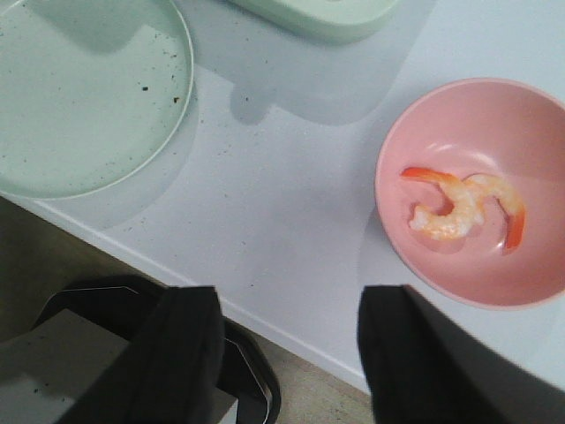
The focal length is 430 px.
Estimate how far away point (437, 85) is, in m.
0.326
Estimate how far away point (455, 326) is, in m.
0.088
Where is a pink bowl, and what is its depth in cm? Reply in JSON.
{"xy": [499, 127], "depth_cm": 29.0}
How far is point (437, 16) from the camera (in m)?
0.336
